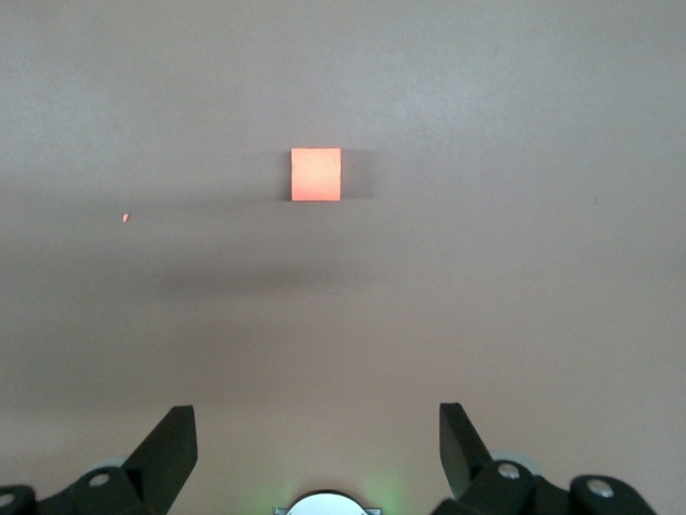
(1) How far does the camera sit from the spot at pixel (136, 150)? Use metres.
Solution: 0.556 m
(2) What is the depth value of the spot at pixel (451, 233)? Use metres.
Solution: 0.579 m
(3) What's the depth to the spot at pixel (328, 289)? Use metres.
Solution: 0.604 m
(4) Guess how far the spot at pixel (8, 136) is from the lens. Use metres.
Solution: 0.553 m
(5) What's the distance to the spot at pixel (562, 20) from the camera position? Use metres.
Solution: 0.505 m
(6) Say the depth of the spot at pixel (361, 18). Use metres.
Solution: 0.509 m
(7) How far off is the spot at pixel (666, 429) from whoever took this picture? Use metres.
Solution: 0.657 m
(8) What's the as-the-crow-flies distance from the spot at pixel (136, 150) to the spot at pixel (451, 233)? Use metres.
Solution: 0.445 m
